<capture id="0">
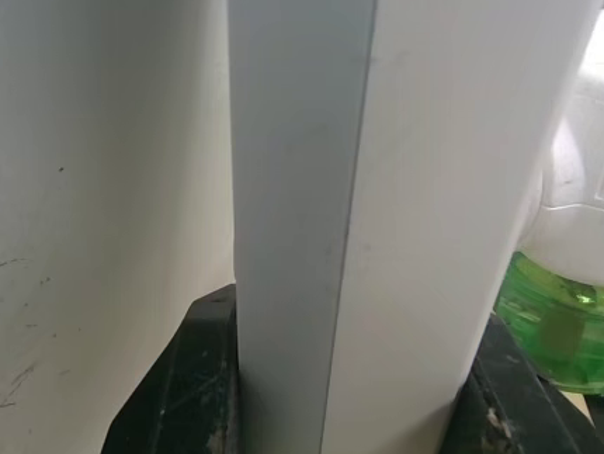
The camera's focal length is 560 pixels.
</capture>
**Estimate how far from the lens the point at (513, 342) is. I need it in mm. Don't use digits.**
seventy-one millimetres

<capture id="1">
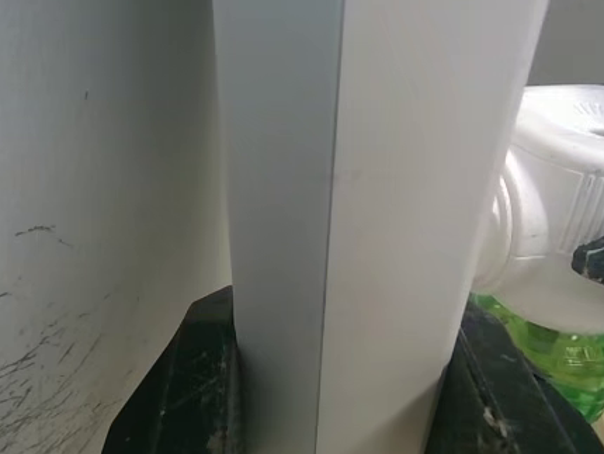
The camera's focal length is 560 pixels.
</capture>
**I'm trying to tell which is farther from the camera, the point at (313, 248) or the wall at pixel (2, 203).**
the wall at pixel (2, 203)

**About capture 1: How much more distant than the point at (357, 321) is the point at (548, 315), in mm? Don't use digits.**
fifty-four millimetres

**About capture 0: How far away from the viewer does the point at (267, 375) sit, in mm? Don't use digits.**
sixty-five millimetres

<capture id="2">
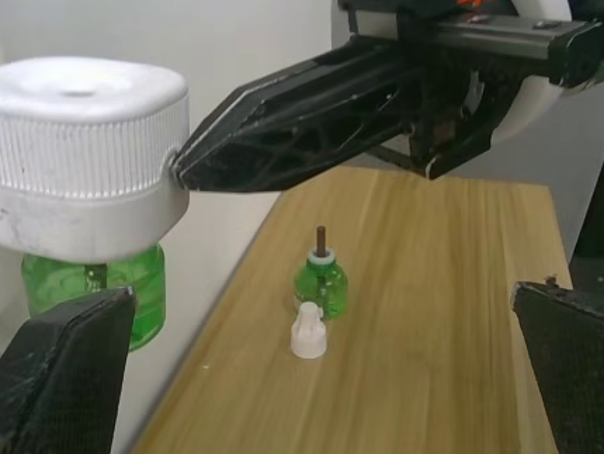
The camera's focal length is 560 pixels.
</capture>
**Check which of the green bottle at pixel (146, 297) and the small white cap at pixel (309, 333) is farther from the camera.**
the small white cap

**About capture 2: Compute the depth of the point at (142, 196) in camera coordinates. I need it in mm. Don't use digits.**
one hundred thirty-nine millimetres

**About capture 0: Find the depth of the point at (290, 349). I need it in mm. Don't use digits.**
sixty-one millimetres

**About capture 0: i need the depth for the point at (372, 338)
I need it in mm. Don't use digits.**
fifty-nine millimetres

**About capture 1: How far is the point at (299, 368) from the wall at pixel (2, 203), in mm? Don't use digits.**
fifty-four millimetres

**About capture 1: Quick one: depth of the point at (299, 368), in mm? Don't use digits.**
sixty-eight millimetres

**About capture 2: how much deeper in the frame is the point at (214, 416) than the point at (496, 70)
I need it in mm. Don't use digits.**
two hundred thirteen millimetres

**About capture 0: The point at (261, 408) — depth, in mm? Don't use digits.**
sixty-eight millimetres

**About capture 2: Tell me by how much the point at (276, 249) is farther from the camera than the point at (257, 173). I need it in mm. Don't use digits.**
three hundred eighty millimetres

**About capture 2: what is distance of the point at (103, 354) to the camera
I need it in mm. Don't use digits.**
eighty-three millimetres

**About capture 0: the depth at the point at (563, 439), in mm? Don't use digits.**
fifty-eight millimetres

